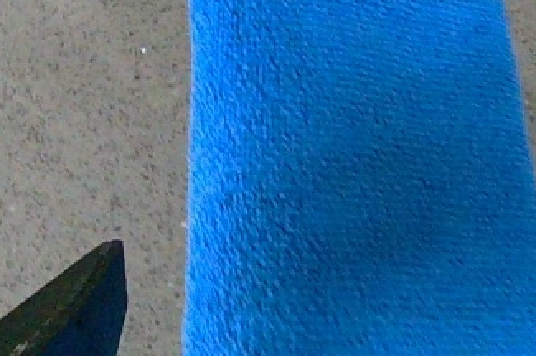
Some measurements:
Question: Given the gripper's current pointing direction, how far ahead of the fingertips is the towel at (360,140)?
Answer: 0.067 m.

